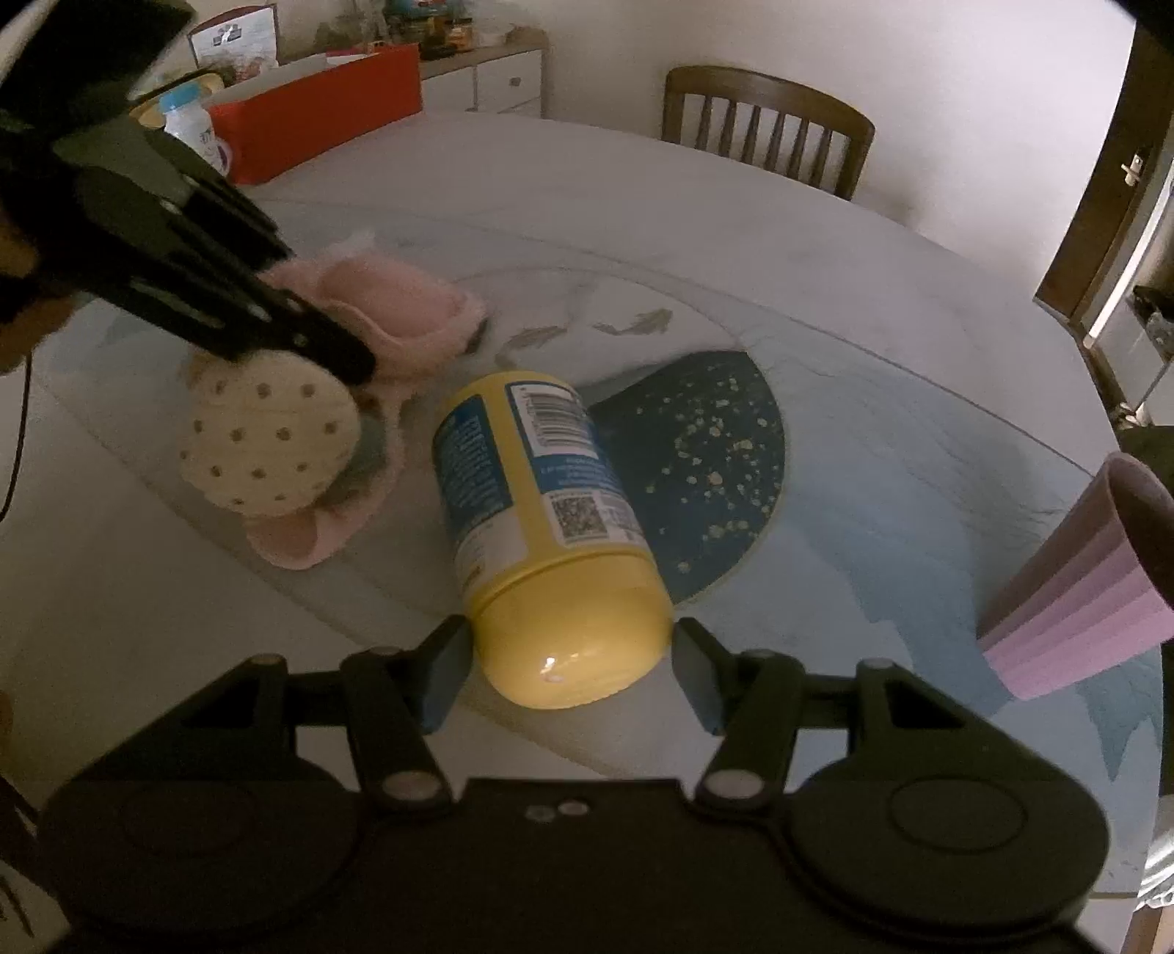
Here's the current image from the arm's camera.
farther of the red box at <291, 124> and the small bottle at <185, 117> - The red box
the yellow bottle at <569, 607> depth from viewpoint - 0.132 meters
the yellow bottle at <569, 607> real width - 0.052 meters
